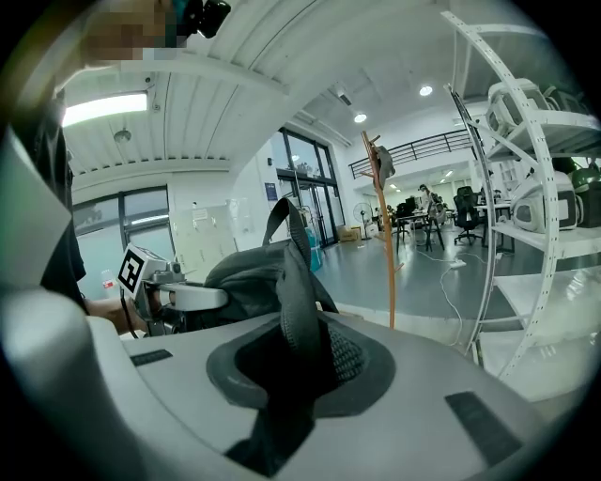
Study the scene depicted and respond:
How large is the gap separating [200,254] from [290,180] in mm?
3358

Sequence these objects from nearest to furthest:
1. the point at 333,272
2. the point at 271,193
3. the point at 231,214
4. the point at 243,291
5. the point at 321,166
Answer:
the point at 243,291, the point at 231,214, the point at 333,272, the point at 271,193, the point at 321,166

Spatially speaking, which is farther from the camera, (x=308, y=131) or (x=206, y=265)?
(x=308, y=131)

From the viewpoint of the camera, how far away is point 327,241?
5196mm

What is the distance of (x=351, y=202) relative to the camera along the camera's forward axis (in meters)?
6.200

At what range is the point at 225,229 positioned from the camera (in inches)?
84.39

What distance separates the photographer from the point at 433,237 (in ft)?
9.148

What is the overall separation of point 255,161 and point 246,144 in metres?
1.117

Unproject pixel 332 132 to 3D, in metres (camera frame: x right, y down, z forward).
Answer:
(1.287, -4.634, 5.125)

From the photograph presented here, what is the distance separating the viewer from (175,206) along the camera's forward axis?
1907mm

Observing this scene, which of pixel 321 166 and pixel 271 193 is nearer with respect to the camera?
pixel 271 193

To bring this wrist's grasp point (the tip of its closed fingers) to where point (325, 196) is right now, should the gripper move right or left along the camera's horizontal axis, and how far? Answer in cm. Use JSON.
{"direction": "right", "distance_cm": 89.7}

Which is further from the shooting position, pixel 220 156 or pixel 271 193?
pixel 271 193

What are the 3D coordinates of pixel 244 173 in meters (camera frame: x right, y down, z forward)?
(-1.286, -1.509, 2.837)

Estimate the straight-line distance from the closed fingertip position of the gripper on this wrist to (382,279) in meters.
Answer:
2.243

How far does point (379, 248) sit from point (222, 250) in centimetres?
368.7

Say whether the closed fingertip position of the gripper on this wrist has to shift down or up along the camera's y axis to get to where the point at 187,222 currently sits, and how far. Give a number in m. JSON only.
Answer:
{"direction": "up", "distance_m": 0.335}

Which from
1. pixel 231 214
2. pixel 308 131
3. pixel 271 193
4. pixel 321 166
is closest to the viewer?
pixel 231 214

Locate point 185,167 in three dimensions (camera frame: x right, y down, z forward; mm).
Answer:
(-2110, -1329, 1951)

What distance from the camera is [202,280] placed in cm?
180.7

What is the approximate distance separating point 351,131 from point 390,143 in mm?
1815

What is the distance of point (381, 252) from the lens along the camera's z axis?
3204 millimetres

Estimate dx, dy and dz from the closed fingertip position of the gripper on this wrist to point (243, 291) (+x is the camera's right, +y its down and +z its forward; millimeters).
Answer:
(-61, 5, 45)

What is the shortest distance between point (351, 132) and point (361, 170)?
1.853m

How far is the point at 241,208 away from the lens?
2.392 meters

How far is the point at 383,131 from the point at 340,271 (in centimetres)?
653.4

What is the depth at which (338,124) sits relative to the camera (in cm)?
491.7
